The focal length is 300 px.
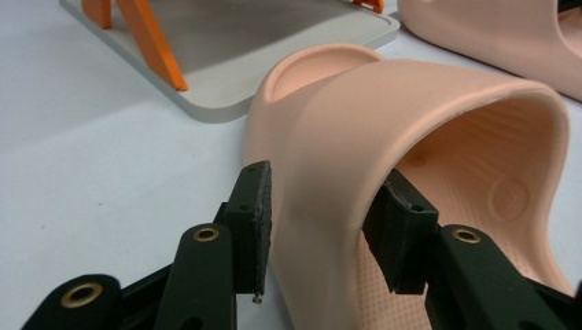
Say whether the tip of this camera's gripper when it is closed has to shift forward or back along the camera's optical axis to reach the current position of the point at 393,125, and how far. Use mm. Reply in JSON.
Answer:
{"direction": "back", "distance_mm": 32}

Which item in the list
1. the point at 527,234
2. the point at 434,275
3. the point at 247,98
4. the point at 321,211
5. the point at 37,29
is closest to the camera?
the point at 434,275

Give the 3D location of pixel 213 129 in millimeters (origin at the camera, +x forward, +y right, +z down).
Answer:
(184, -48, -22)

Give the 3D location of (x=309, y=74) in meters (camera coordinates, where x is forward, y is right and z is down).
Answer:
(0.189, 0.012, -0.057)

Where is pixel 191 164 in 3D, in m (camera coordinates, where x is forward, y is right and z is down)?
(0.164, -0.055, -0.001)

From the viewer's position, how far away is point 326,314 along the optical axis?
8.5 cm

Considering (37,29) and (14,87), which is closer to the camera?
(14,87)

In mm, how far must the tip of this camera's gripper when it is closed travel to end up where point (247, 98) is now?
101

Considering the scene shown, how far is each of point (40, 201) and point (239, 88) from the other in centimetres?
12.4

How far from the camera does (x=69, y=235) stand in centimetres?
13.0

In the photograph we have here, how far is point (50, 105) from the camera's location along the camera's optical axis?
18.6 cm

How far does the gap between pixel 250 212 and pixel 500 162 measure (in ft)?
0.396

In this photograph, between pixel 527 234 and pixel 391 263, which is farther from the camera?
pixel 527 234

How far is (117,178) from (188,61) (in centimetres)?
10.6

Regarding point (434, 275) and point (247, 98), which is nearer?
point (434, 275)

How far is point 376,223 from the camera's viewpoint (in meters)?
0.084

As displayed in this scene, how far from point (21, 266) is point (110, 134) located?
8.0 cm

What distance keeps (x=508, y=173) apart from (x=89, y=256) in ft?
0.606

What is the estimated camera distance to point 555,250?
140 mm

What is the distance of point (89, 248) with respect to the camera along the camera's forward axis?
0.127 metres

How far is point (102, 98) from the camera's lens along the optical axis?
0.638 feet

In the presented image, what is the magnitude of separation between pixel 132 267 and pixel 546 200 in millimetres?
173

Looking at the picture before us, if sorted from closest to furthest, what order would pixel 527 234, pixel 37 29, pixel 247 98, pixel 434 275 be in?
pixel 434 275, pixel 527 234, pixel 247 98, pixel 37 29

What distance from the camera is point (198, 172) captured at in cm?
16.1

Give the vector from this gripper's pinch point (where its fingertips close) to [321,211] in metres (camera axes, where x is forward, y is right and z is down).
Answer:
(-0.024, 0.000, 0.006)

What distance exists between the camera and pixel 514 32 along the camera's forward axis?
0.248 meters

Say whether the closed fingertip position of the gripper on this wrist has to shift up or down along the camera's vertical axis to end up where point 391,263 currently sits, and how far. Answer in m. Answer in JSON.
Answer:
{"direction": "down", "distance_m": 0.018}
